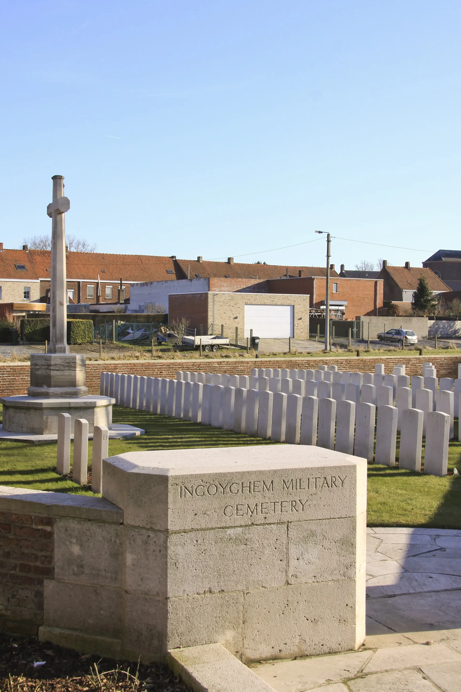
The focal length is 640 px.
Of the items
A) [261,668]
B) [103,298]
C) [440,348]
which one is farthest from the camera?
[103,298]

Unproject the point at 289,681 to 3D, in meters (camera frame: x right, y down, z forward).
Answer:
(0.29, 1.62, 3.11)

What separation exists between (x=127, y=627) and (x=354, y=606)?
4.05 ft

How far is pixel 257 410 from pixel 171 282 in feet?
123

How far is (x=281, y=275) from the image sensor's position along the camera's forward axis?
62808 mm

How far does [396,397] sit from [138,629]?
7.97 m

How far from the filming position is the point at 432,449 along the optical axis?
311 inches

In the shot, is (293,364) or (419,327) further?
(419,327)

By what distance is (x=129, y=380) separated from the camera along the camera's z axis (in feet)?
50.0

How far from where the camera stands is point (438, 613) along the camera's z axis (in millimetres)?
3990

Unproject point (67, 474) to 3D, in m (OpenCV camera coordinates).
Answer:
(-1.85, 1.45, 7.30)

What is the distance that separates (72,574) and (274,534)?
1148 millimetres

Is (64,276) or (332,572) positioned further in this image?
(64,276)

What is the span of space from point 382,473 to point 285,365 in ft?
39.2

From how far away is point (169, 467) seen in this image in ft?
10.8

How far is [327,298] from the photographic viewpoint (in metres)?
33.5

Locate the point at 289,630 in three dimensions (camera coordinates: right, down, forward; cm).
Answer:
(31, 150, 339)

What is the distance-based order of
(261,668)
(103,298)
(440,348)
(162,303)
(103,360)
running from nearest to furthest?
(261,668)
(103,360)
(440,348)
(162,303)
(103,298)

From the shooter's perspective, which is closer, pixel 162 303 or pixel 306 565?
pixel 306 565

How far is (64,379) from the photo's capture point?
10.3 metres

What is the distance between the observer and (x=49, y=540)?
364 cm

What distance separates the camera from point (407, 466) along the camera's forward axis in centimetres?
817

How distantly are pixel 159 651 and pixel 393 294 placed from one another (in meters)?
70.3
